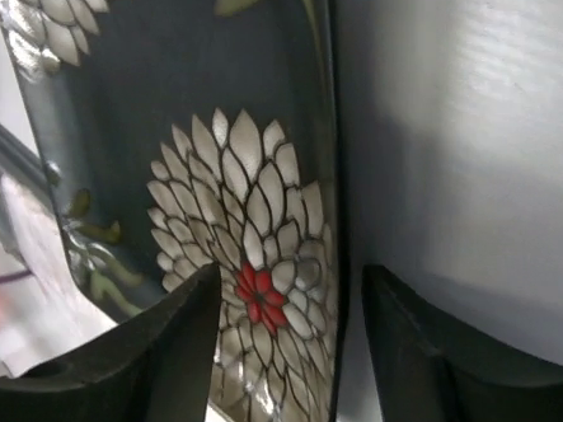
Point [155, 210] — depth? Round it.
0.19 m.

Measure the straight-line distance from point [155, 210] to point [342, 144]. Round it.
0.09 m.

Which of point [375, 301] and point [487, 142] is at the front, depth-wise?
Point [487, 142].

